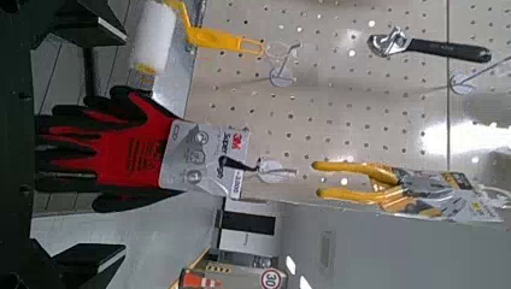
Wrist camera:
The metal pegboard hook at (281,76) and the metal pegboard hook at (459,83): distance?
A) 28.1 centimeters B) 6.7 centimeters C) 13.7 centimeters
A)
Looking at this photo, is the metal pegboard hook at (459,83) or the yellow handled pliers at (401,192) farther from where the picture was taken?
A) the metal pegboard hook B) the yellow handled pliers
A)
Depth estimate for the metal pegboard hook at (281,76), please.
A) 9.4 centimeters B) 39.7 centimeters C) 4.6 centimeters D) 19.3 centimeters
B)
